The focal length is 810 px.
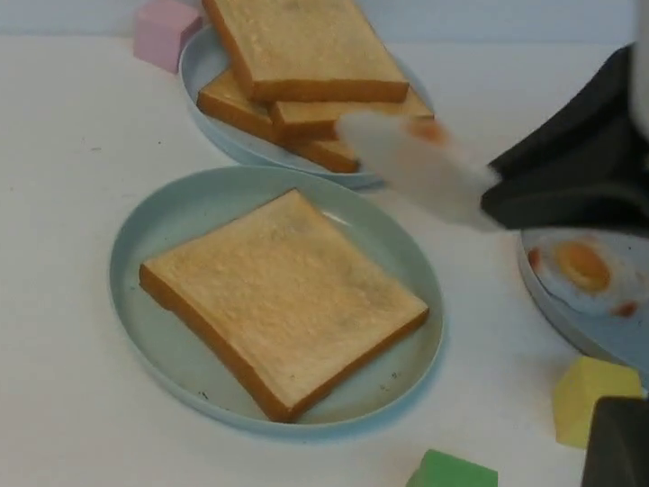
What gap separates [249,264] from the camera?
0.438 meters

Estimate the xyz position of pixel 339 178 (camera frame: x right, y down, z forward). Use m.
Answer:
(0.010, -0.042, 0.522)

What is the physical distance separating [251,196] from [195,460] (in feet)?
0.594

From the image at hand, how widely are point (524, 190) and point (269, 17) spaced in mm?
313

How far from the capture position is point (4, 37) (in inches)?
22.21

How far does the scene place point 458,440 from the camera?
16.45 inches

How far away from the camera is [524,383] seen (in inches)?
18.01

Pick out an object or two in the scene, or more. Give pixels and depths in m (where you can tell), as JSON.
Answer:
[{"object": "pink cube", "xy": [162, 31], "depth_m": 0.560}, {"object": "egg", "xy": [419, 166], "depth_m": 0.335}, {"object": "yellow cube", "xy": [590, 395]}, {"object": "pale-blue plate", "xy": [209, 67], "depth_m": 0.576}]

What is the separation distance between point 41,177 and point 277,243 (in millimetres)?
146

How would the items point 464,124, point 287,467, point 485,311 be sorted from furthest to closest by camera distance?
point 464,124 → point 485,311 → point 287,467

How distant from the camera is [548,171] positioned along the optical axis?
296 millimetres

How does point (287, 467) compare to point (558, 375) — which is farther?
point (558, 375)

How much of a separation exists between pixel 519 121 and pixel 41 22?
36.8 centimetres

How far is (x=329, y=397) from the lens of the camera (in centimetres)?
41.2

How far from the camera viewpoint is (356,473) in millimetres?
389

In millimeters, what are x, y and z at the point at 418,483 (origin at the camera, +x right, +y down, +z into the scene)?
(42, 108, 364)

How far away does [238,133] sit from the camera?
540 millimetres

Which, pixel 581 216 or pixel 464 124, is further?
pixel 464 124
